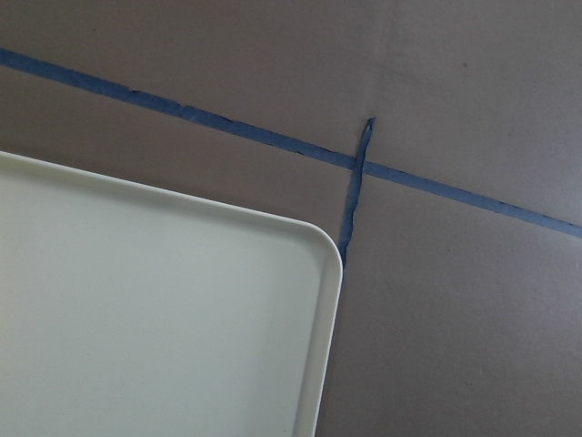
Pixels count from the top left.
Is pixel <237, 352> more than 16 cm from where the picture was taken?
yes

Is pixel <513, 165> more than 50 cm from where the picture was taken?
no

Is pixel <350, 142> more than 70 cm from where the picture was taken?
no

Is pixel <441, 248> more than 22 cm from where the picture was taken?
yes

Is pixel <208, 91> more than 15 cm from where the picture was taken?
yes

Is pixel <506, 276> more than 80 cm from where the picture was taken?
no

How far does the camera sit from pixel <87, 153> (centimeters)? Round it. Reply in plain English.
Pixel <87, 153> sits about 26 cm away.

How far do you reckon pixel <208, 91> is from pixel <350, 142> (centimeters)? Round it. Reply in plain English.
The distance is about 11 cm.

